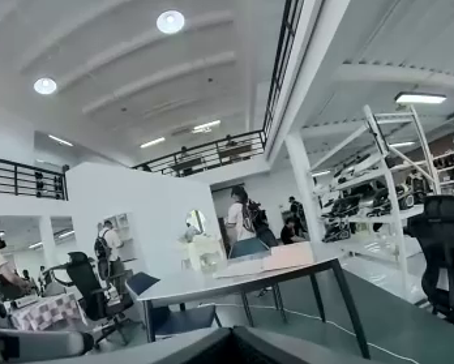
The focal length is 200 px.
[request] Is the spot at pixel (213, 176) out past 3.7m from the camera? Reply YES or NO.
[reply] YES
[request] what is distance between the spot at pixel (338, 149) and the spot at pixel (145, 263)
[reply] Straight line: 4.45m.
[request] Compare the depth of the spot at pixel (237, 146) and the spot at pixel (338, 149); which is closer to the camera?
[reply] The spot at pixel (338, 149) is closer to the camera.
[request] depth from camera for the spot at pixel (206, 158)
[reply] Close to 6.58m.
[request] How far from the camera would you say the spot at pixel (111, 92) is?
[reply] 6.25m, roughly.
[request] Looking at this photo, is the spot at pixel (106, 89) farther from the camera than the spot at pixel (145, 263)? Reply YES or NO.
[reply] YES
[request] Measure how far the spot at pixel (111, 92) and the spot at pixel (213, 176) are from each other.
[reply] Roughly 4.57m in a straight line.
[request] How distant is the spot at pixel (106, 89) from the spot at pixel (206, 158)?
[reply] They're about 4.10m apart.
